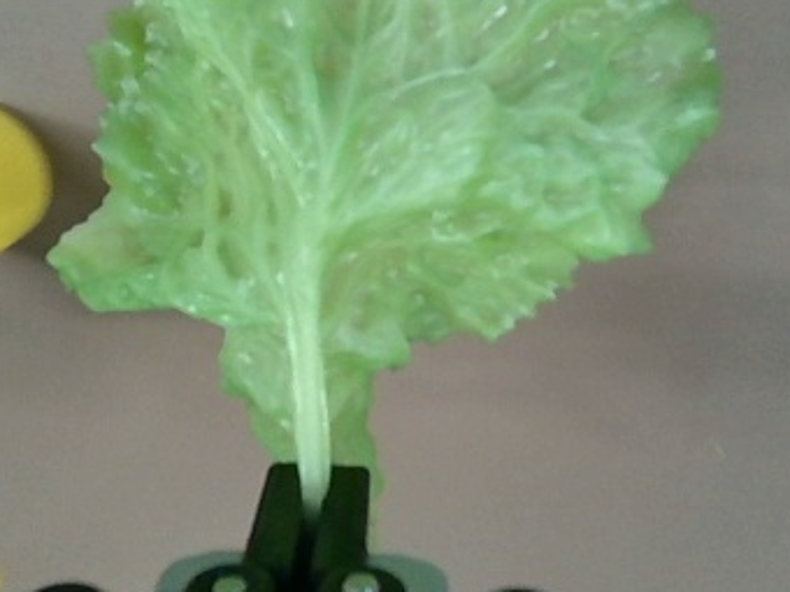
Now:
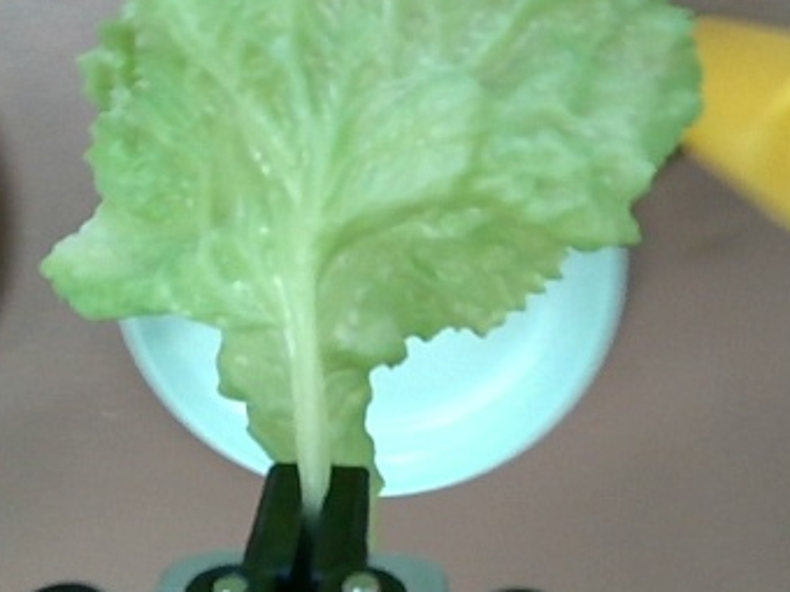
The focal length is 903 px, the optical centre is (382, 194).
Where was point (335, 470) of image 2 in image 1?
on the gripper
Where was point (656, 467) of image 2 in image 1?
out of view
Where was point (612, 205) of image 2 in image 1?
moved
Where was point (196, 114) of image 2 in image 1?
moved
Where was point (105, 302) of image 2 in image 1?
moved
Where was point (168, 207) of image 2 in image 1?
moved
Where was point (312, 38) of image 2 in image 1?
moved
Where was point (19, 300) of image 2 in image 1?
out of view
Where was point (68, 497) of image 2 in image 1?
out of view
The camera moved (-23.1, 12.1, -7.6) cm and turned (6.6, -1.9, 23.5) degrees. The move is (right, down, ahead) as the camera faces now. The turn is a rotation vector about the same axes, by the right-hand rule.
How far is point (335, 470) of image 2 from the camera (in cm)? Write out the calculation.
In image 1: it moves with the camera, so can't triangulate
Depth by eye ≈ 15.4 cm
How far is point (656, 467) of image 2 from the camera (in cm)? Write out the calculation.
In image 1: out of view, so can't triangulate
Depth by eye ≈ 40.4 cm
